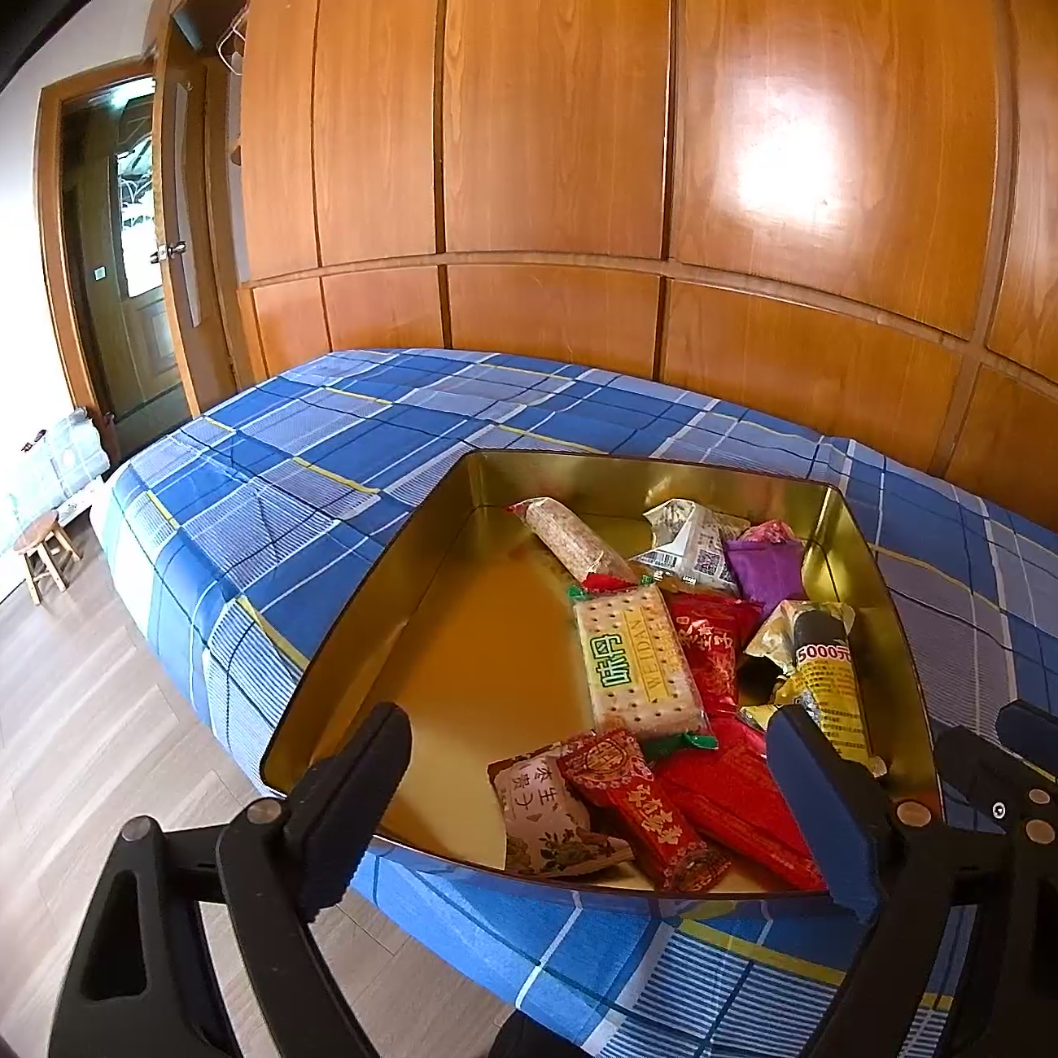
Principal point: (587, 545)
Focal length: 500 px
quick one: x, y, z of the red-and-gold bar from the camera in cm? axes x right, y down, z forward.
2.3, 9.4, 18.2
Roughly where is the cracker pack relative to the camera, in cm? Use x right, y down, z forward for the axes and give x, y, z.
2.6, 4.7, 23.9
Tell me the coordinates of the white printed pouch in the camera's frame of reference, where the axes are x right, y down, z forward, in cm.
6.4, -1.6, 29.7
What is the camera-relative position of the long grainy roll, in cm, with the axes x right, y down, z forward?
-0.6, -1.7, 30.2
